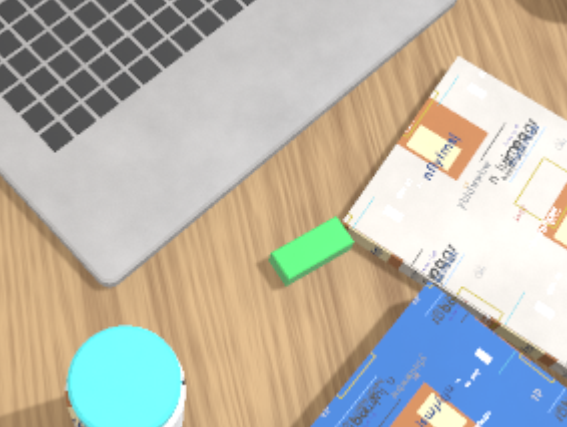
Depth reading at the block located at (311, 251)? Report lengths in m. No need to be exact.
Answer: 0.63
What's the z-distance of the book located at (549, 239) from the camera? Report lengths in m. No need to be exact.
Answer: 0.65
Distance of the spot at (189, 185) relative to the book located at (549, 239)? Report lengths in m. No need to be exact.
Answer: 0.23
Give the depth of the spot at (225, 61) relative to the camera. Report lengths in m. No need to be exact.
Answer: 0.68
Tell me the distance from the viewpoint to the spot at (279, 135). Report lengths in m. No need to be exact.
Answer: 0.66
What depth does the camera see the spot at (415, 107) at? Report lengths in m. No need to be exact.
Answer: 0.69
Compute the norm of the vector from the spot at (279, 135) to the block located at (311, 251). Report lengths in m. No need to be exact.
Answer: 0.08
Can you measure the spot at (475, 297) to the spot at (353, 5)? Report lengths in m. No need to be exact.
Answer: 0.22
